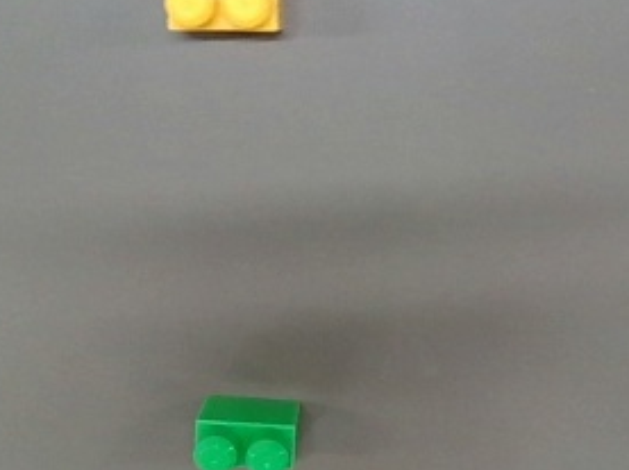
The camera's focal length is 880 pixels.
Prompt: Suppose the planner mirrors the frame horizontally. Which side, right or left, holds the yellow block at pixel (200, 1)?
a. left
b. right
Response: b

Prompt: If every pixel's y were replaced by height minus y, which side would the yellow block at pixel (200, 1) land on, left or right?
a. left
b. right
Response: a

